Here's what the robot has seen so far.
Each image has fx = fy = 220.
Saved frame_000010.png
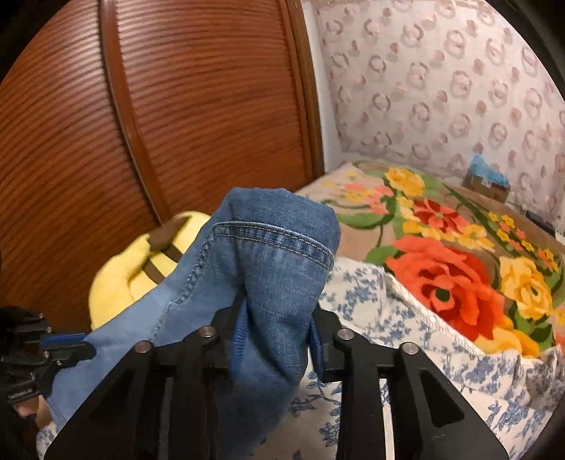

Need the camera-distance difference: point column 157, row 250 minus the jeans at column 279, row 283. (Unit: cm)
Point column 157, row 250 is more remote from the camera than the jeans at column 279, row 283 by 29.4cm.

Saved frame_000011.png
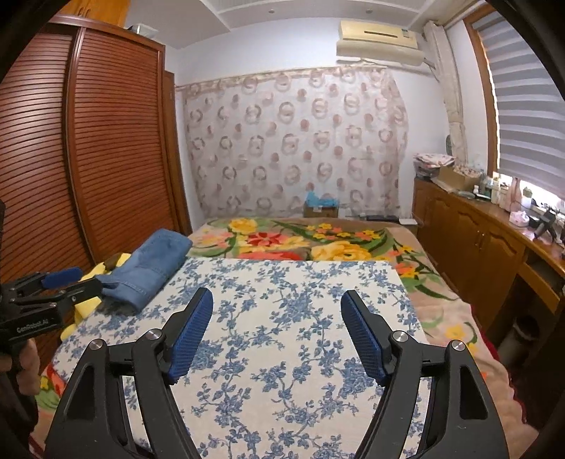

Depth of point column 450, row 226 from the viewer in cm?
Along the camera's viewing axis, point column 450, row 226 is 128.8cm out.

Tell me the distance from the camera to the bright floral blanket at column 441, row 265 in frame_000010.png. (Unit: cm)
Along the camera's viewing axis, the bright floral blanket at column 441, row 265 in frame_000010.png is 49.5cm out.

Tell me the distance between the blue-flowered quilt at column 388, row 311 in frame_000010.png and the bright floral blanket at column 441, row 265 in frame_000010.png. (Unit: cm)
The direct distance between the blue-flowered quilt at column 388, row 311 in frame_000010.png and the bright floral blanket at column 441, row 265 in frame_000010.png works out to 25.6cm.

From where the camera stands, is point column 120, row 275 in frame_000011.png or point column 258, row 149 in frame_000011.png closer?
Comparing point column 120, row 275 in frame_000011.png and point column 258, row 149 in frame_000011.png, the smaller distance from the camera belongs to point column 120, row 275 in frame_000011.png.

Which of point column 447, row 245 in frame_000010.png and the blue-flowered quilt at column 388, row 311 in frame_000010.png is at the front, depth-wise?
Between the blue-flowered quilt at column 388, row 311 in frame_000010.png and point column 447, row 245 in frame_000010.png, the nearer to the camera turns out to be the blue-flowered quilt at column 388, row 311 in frame_000010.png.

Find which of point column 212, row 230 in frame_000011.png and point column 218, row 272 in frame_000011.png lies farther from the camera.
Of the two, point column 212, row 230 in frame_000011.png and point column 218, row 272 in frame_000011.png, the farther is point column 212, row 230 in frame_000011.png.

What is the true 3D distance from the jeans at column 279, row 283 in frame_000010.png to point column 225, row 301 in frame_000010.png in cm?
The jeans at column 279, row 283 in frame_000010.png and point column 225, row 301 in frame_000010.png are 5.2cm apart.

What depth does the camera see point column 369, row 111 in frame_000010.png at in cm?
As far as I can tell, point column 369, row 111 in frame_000010.png is 144.6cm from the camera.

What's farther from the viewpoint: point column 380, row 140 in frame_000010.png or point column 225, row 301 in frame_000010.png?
Between point column 225, row 301 in frame_000010.png and point column 380, row 140 in frame_000010.png, the one that lies farther from the camera is point column 380, row 140 in frame_000010.png.

